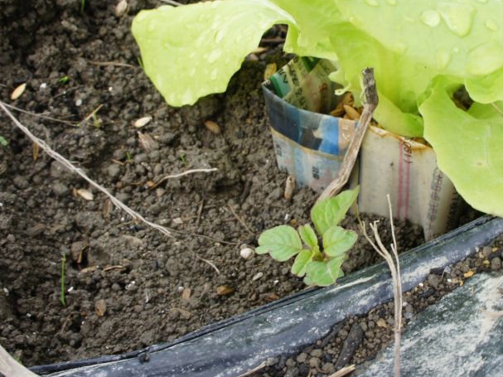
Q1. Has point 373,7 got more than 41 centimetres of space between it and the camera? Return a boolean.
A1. False

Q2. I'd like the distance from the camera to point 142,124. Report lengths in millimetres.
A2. Roughly 341 millimetres from the viewpoint.

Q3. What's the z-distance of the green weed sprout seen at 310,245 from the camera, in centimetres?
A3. Approximately 27.5 centimetres.

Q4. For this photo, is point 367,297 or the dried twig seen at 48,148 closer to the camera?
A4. That would be point 367,297.

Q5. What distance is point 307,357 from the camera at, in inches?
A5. Point 307,357 sits about 10.0 inches away.

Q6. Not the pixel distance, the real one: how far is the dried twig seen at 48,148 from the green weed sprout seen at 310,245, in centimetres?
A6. I get 9.5 centimetres.

